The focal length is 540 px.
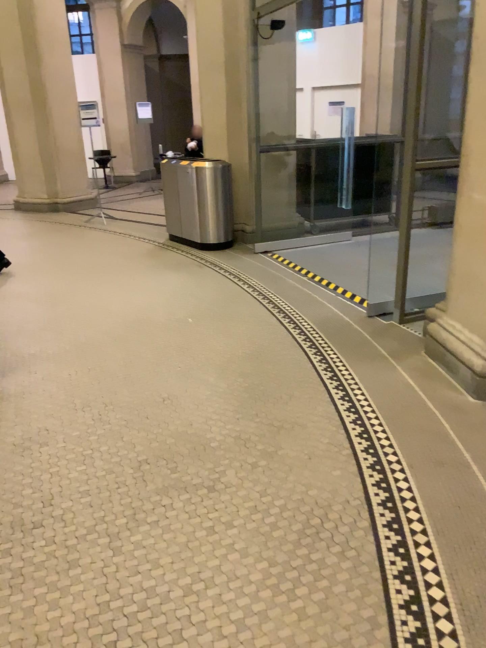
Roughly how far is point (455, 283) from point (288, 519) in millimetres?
1879

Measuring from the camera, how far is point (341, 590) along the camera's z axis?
5.92 feet

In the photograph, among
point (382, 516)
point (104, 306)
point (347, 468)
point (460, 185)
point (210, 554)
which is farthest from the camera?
point (104, 306)

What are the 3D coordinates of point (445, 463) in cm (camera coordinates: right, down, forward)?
(92, 66, 242)

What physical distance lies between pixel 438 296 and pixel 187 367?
2.19m

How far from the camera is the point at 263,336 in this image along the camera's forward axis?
12.7 ft

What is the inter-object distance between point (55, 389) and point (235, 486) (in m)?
1.43

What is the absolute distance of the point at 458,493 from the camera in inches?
87.8

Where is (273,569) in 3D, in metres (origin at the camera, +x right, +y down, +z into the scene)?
(0.11, 0.89, 1.89)

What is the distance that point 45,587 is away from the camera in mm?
1862

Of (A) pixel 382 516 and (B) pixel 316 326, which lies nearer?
(A) pixel 382 516

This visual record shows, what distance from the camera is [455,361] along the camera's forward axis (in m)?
3.13

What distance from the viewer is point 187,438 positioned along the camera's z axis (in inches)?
106

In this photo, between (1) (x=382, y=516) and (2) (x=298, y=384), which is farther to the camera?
(2) (x=298, y=384)

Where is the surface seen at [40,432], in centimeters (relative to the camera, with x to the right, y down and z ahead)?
(-104, 60, 278)

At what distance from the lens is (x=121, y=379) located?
10.9 ft

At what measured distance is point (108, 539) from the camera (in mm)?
2062

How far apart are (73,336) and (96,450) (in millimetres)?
1543

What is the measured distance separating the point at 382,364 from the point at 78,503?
6.55 feet

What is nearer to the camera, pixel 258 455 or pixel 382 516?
pixel 382 516

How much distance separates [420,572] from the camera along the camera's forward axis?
1859 millimetres

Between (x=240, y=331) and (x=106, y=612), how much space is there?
2.42 m

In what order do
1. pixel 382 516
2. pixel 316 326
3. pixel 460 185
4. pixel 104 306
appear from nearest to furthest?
pixel 382 516 → pixel 460 185 → pixel 316 326 → pixel 104 306
